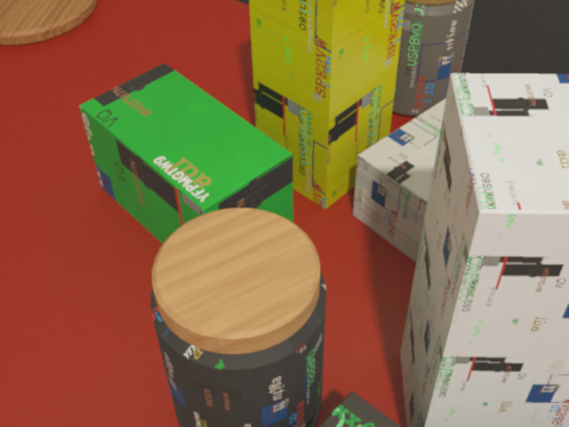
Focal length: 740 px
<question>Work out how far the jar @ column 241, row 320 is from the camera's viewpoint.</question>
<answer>0.304 m</answer>
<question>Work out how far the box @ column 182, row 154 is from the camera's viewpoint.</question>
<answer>0.441 m</answer>
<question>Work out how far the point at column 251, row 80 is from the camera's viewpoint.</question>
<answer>0.616 m</answer>
